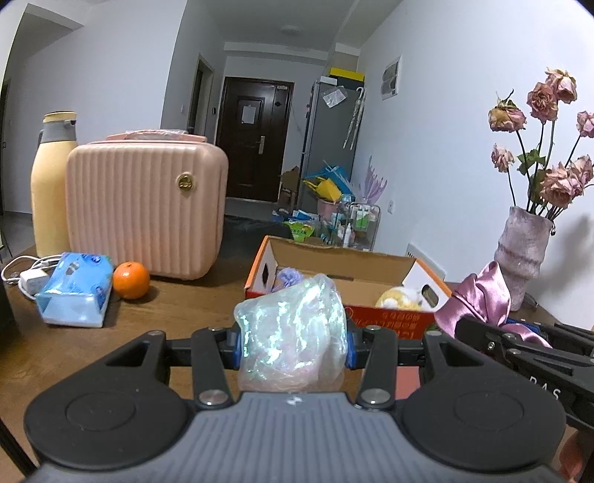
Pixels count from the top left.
Judging from the image, how far is pixel 151,38 from pixel 329,156?
(A) 2.30 m
(B) 1.04 m
(C) 1.55 m
(A) 2.30 m
Where along the depth axis is pixel 329,156, counting from the camera?
(A) 5.13 m
(B) 2.87 m
(B) 2.87 m
Out of pixel 396,246 and pixel 72,311, which one is the farther away?
(A) pixel 72,311
(B) pixel 396,246
(B) pixel 396,246
Need the farther of pixel 151,38 and pixel 521,286 from the camera.
(A) pixel 151,38
(B) pixel 521,286
(A) pixel 151,38
